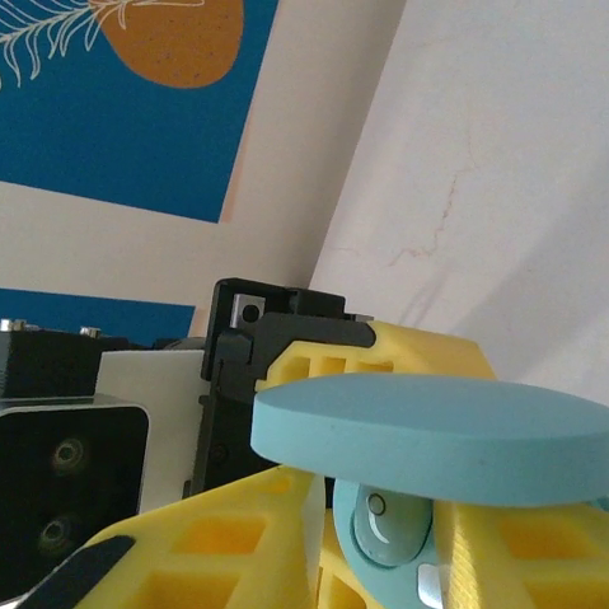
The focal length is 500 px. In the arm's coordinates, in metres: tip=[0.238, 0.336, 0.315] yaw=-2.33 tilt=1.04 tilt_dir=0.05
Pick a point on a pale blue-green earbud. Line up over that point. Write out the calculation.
Pale blue-green earbud: pixel (390, 521)
Spot straight below the gripper: (387, 482)
Offset right in the picture ~ -0.001 m
Offset up in the picture ~ -0.008 m
Picture right, in the arm's axes = (cos(yaw), sin(yaw)) = (cos(-2.33), sin(-2.33)) = (-0.688, -0.725)
Picture up, in the arm's axes = (-sin(yaw), cos(yaw)) = (0.725, -0.688)
Move = offset right * picture right + offset up * picture up = -0.001 * (-0.688, -0.725) + (-0.008) * (0.725, -0.688) = (-0.005, 0.006) m
Target = tip + move = (0.238, 0.336) + (-0.005, 0.006) = (0.233, 0.342) m
Length of the move = sqrt((-0.005)**2 + 0.006**2) = 0.008 m
Already lined up (within 0.02 m)? 0.008 < 0.02, so yes
